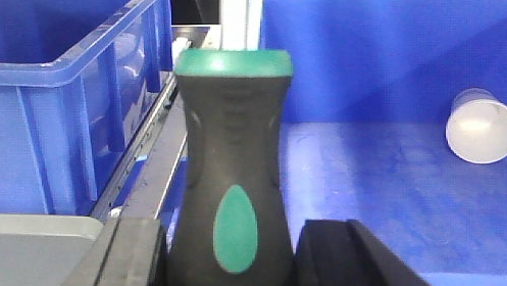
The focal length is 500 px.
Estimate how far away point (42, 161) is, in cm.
46.5
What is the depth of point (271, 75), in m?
0.099
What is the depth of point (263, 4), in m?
0.598
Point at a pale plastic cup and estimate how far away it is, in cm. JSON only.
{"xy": [484, 126], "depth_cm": 55.8}
